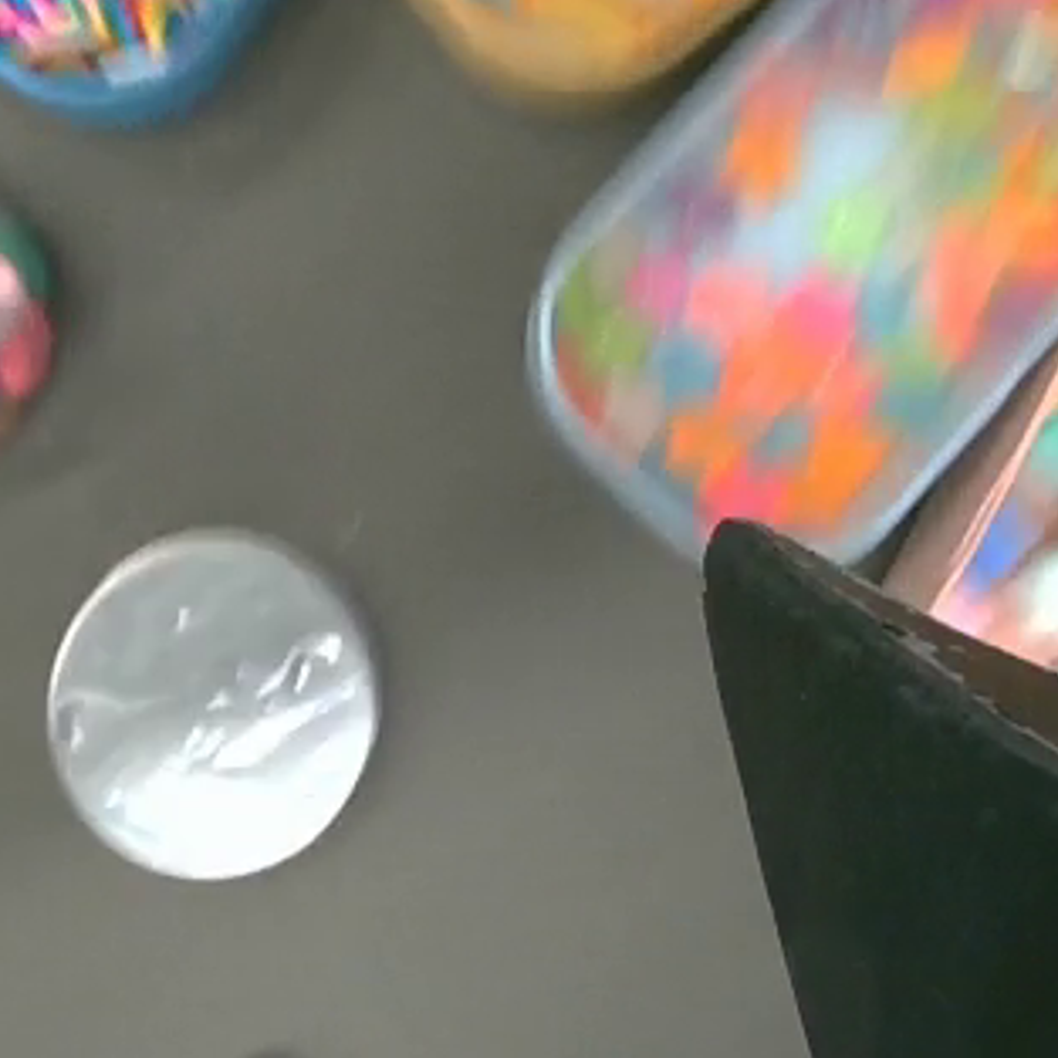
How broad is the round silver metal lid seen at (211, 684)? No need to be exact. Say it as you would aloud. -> ninety millimetres
